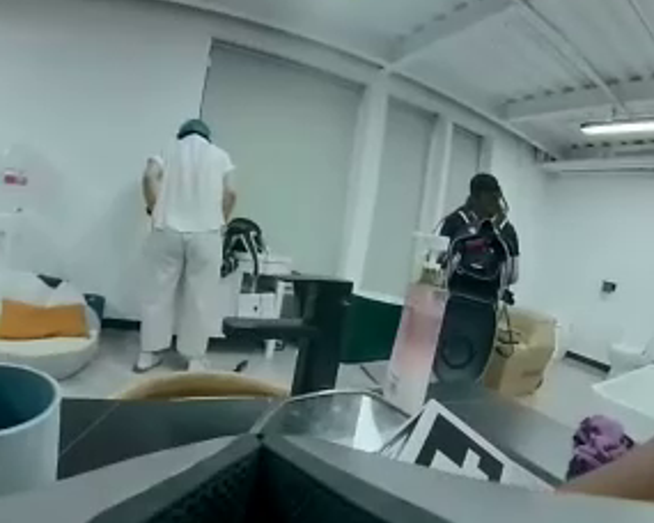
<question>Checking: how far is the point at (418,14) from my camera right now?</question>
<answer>246.9cm</answer>
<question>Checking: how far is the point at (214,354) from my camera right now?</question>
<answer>232.9cm</answer>
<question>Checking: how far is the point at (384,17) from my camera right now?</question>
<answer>256.9cm</answer>
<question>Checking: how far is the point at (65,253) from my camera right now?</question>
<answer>209.3cm</answer>
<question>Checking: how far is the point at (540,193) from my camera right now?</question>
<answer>472.2cm</answer>
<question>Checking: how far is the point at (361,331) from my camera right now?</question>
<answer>277.3cm</answer>
